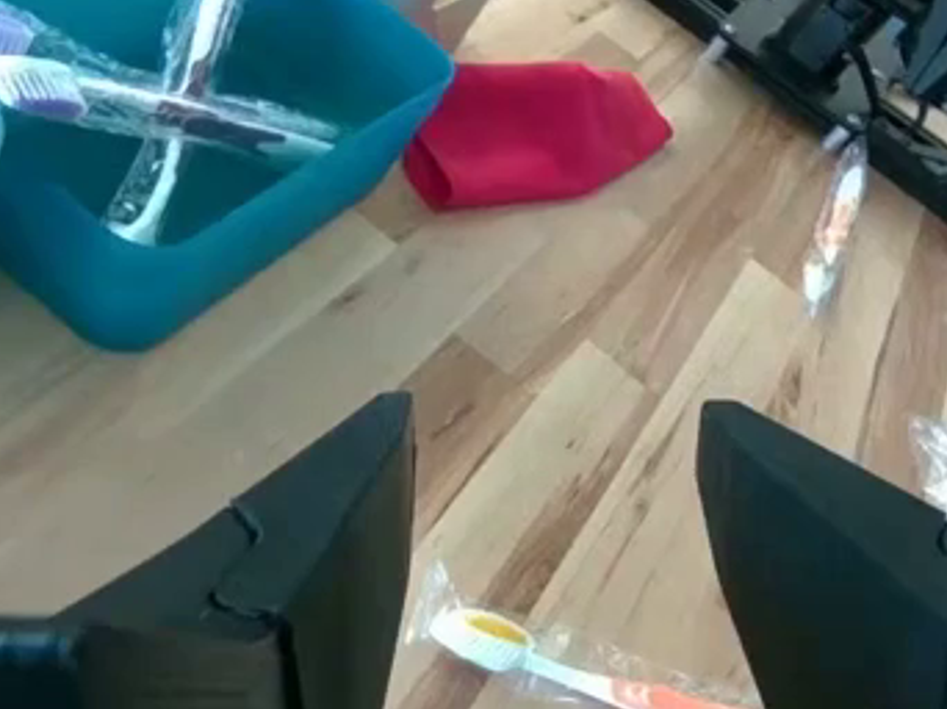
> To drag the teal bin at (328,56) across to the handle at (665,707), does it go up or down in the image?
Down
> To get to the teal bin at (328,56) in this view, which way must the handle at (665,707) slide, left or right?
Left
